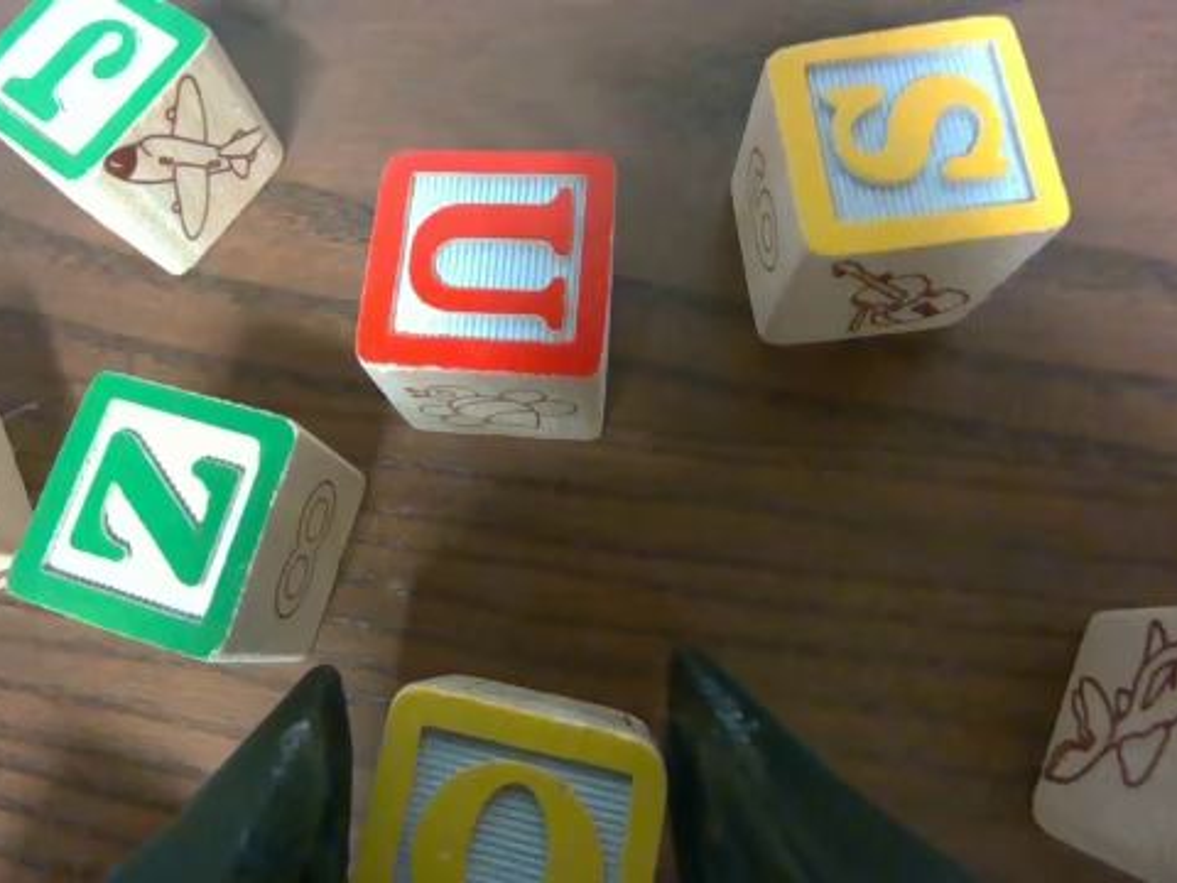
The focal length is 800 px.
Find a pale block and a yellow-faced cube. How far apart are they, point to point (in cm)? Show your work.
Pale block: pixel (1158, 795), depth ≈ 7.9 cm
Yellow-faced cube: pixel (521, 771), depth ≈ 8.0 cm
Offset across the image ≈ 6.4 cm
Depth offset = 8.0 - 7.9 = 0.1 cm
Total distance = √(offset across the image² + depth offset²) = √(6.4² + 0.1²) = 6.4 cm
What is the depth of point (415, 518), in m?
0.121
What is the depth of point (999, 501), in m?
0.111
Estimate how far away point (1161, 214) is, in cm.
11.9
